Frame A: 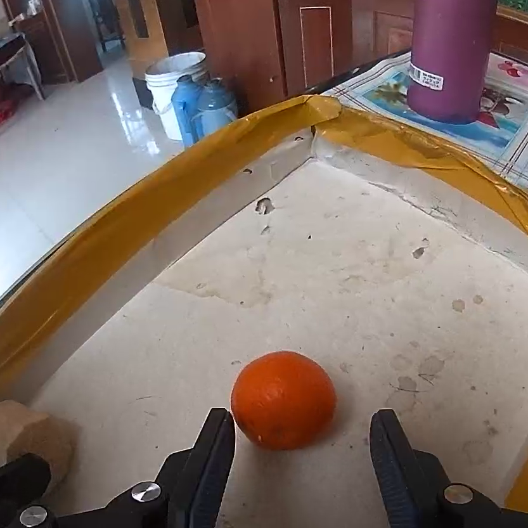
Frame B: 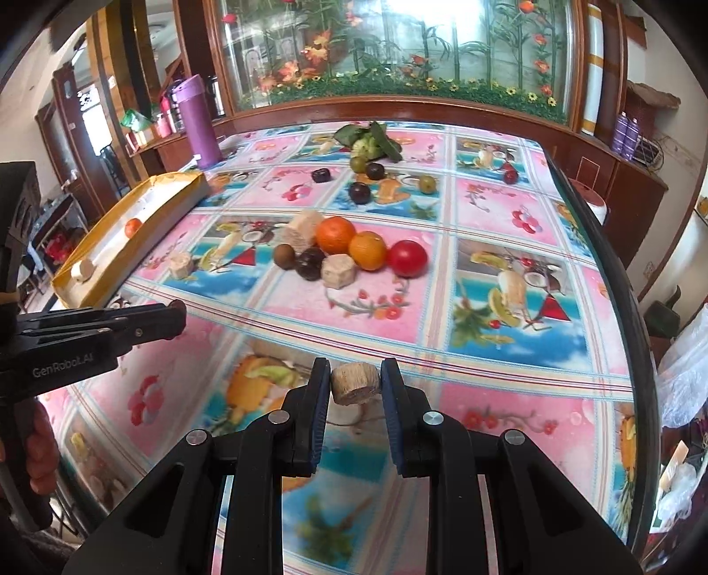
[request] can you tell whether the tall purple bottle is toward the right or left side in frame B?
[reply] Left
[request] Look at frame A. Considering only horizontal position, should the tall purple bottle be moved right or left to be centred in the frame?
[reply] Left
